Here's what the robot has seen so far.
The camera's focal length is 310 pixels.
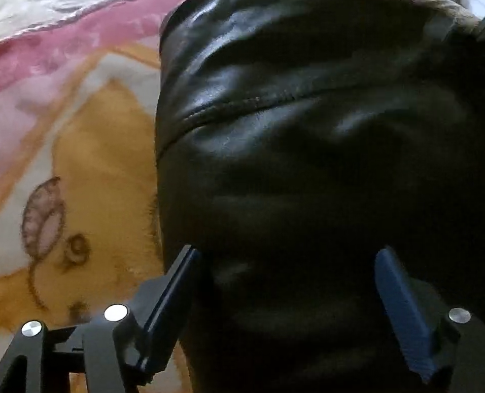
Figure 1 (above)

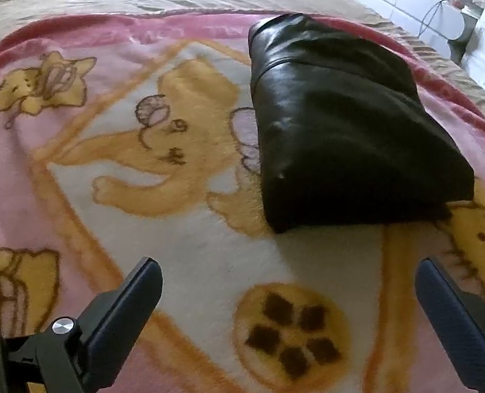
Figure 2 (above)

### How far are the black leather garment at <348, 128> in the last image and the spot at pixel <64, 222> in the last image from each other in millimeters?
274 mm

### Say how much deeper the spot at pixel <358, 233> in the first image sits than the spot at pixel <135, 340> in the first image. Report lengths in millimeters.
44 mm

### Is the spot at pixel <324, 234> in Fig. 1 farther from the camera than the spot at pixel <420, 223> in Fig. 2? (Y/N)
N

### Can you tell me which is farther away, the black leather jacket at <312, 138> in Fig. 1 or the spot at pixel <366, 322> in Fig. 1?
the black leather jacket at <312, 138> in Fig. 1

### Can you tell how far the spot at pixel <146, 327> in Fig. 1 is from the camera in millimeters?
74 mm

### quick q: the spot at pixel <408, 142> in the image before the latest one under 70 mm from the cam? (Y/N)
N

